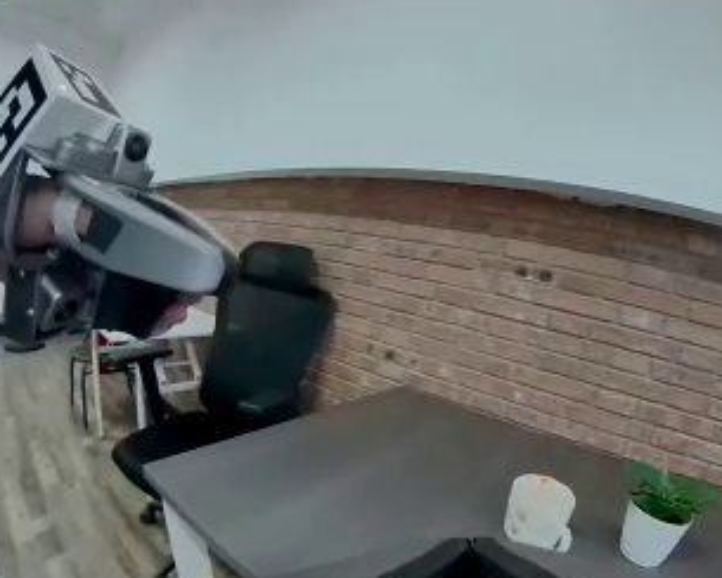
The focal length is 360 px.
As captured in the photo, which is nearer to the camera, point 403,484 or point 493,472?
point 403,484

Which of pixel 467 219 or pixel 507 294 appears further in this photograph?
pixel 467 219

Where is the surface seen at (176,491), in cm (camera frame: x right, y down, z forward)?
(-30.4, 29.0, 50.4)

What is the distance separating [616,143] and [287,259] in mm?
1155

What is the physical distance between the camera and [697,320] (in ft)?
2.078

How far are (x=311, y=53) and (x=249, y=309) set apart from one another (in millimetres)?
1034

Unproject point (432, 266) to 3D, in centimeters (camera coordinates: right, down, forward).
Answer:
(22.1, -7.5, 114.0)

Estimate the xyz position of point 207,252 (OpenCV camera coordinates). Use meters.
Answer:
(-0.077, -0.019, 0.187)

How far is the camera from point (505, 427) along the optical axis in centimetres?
87.1

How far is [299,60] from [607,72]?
1179mm

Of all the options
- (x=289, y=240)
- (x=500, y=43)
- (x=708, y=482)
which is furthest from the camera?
(x=289, y=240)

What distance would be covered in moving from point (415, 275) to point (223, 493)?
85.0cm

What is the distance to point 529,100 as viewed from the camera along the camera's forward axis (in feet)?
2.793

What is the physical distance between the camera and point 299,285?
1.399 m

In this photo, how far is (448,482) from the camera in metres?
0.589

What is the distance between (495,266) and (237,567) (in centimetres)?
93.4

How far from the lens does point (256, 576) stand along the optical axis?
0.357 m

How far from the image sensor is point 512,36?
2.931 ft

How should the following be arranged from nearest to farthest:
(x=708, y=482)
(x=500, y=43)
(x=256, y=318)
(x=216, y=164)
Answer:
(x=708, y=482), (x=500, y=43), (x=256, y=318), (x=216, y=164)

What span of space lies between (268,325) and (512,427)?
3.182 feet

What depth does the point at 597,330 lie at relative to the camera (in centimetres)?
79.8

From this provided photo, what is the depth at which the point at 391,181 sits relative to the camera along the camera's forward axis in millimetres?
1271

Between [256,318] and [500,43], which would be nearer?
[500,43]
